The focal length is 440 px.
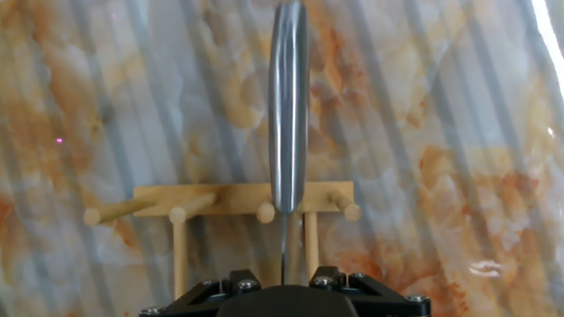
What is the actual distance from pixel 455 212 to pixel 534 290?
0.081m

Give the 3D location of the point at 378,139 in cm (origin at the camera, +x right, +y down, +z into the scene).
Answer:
(7.3, -1.4, 32.6)

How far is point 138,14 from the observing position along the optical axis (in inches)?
13.19

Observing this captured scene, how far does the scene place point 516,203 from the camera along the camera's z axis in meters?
0.322

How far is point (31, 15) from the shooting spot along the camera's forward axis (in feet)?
1.108

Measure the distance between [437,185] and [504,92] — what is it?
0.085 m

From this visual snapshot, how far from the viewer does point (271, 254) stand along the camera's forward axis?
32.7 centimetres

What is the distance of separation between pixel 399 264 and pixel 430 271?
2.3 centimetres

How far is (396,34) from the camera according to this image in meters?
0.328

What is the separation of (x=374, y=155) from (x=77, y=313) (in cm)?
25.1

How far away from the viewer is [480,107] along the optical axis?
325 mm

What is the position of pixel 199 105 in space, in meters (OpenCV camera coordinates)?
(-0.062, -0.040, 0.332)

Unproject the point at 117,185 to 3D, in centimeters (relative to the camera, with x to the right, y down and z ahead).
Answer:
(-12.4, 2.0, 33.2)

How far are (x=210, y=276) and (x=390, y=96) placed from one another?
0.626 ft

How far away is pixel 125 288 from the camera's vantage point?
0.329 m

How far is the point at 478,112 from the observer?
0.325 metres

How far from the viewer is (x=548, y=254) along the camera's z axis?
0.320 meters

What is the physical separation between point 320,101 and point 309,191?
0.226 feet
